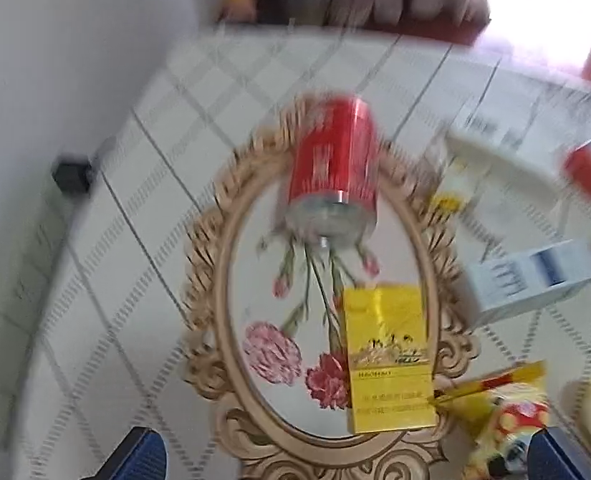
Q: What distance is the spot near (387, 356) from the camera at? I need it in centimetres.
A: 27.2 centimetres
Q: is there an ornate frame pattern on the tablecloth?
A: yes, there's an ornate oval frame printed on it.
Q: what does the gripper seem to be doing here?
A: maybe picking up tabletop items
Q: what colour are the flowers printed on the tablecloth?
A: the flowers are pinkish red.
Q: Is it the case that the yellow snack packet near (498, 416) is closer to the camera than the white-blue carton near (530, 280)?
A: yes
